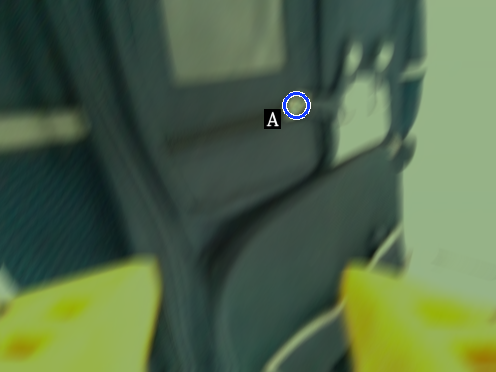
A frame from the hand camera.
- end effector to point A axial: 122 mm
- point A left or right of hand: Right
